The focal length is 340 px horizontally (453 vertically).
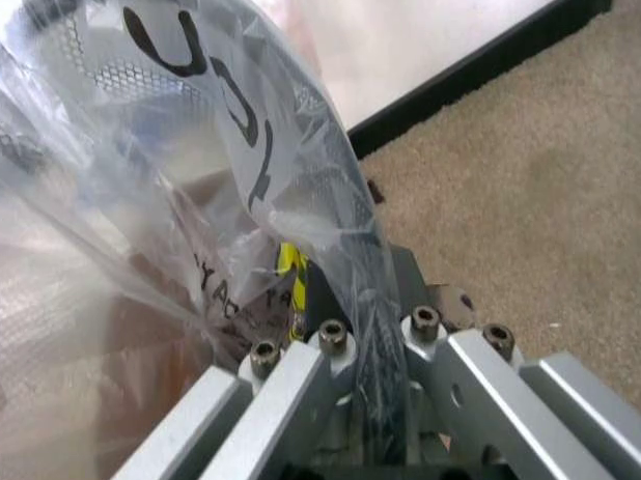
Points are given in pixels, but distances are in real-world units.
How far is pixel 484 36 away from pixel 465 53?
1.16 inches

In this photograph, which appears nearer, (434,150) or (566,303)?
(566,303)

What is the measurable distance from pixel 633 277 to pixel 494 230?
139 millimetres

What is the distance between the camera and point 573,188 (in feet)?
1.361

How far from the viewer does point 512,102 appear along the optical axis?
0.498 m

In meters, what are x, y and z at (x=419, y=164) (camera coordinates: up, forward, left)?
(0.090, 0.533, -0.156)

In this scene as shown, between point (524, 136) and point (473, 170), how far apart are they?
74 mm

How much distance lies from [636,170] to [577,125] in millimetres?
78

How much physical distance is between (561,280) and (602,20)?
0.316 meters

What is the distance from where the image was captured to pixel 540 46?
1.651 feet

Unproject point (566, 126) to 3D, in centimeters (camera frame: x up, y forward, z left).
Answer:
(11.2, 44.6, -32.7)

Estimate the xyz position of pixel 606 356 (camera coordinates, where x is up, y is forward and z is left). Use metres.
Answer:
(-0.088, 0.340, -0.288)

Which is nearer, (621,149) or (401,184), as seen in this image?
(621,149)

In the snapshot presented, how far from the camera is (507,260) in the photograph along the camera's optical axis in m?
0.422

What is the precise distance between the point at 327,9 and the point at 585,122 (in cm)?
35.2

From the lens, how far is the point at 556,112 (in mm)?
461

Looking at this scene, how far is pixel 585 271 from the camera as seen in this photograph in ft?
1.240

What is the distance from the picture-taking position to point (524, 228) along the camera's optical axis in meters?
0.426

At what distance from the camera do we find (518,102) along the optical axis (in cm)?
49.5

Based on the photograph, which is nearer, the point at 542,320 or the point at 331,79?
the point at 542,320

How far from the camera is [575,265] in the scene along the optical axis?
15.15 inches
